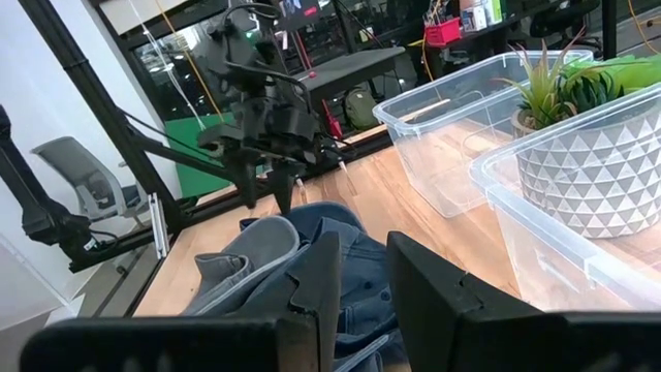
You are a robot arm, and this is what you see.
From the viewpoint of this photo, the spot at pixel (59, 131) is one hundred ten inches away.
The spot at pixel (165, 115) is at a depth of one hundred forty-six inches.
The spot at pixel (368, 218) is at a depth of twenty-two inches.
The photo places the spot at pixel (543, 274) at a depth of nine inches.
The spot at pixel (96, 106) and the spot at pixel (165, 115) sit about one hundred thirty-six inches from each other.
